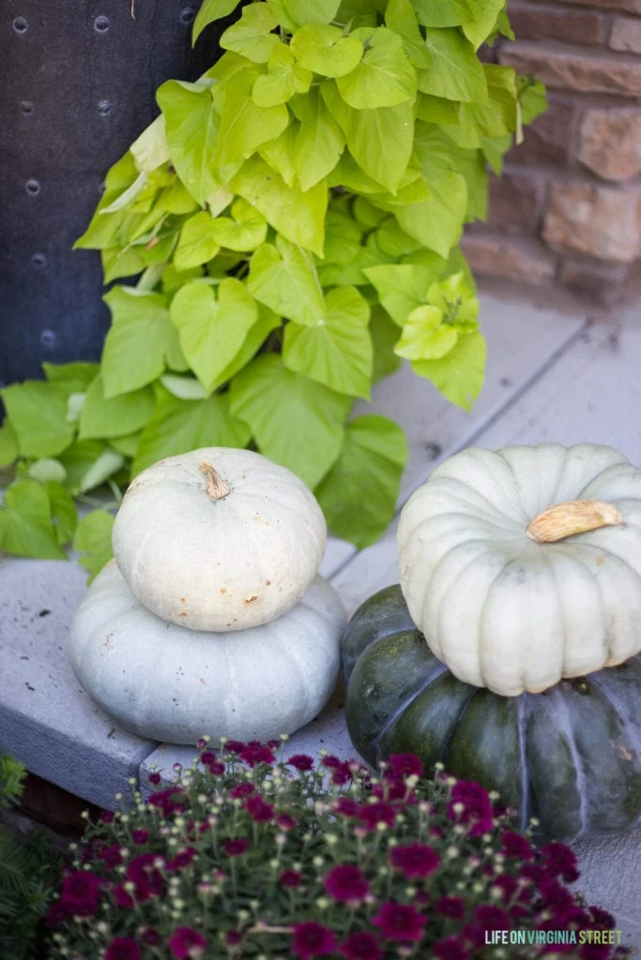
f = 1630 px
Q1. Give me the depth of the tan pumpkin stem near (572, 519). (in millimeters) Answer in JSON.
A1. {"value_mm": 1442}

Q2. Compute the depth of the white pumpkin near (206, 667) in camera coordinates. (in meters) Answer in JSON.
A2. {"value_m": 1.556}

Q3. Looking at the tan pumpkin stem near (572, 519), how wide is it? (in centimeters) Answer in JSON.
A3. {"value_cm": 3.0}

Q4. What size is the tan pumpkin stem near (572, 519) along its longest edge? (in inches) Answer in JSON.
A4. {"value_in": 3.3}

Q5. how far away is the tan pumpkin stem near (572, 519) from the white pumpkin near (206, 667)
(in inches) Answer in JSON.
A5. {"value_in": 14.9}

